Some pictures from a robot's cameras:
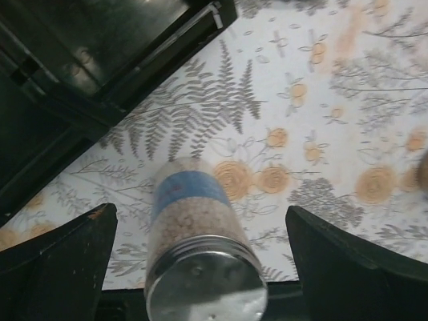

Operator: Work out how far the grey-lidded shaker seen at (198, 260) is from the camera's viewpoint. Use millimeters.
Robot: ~134 millimeters
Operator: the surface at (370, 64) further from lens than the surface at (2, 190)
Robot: yes
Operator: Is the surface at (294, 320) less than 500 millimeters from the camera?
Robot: yes
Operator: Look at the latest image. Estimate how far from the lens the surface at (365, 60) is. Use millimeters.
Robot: ~274 millimeters
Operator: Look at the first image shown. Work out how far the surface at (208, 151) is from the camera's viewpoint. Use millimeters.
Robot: ~276 millimeters
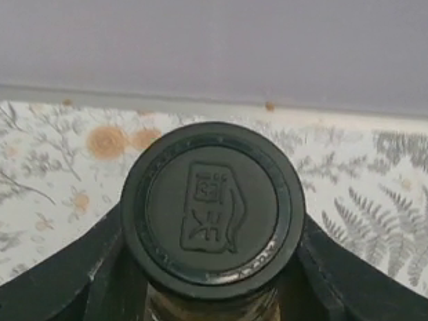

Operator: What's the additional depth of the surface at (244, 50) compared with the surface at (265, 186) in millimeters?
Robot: ~406 millimeters
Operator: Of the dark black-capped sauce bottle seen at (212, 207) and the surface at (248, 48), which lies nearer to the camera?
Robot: the dark black-capped sauce bottle seen at (212, 207)
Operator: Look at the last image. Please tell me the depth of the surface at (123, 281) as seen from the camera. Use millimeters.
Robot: ~102 millimeters
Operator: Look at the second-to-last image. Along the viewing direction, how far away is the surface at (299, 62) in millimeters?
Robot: ~266 millimeters
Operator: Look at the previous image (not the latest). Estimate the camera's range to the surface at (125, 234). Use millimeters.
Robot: ~287 millimeters
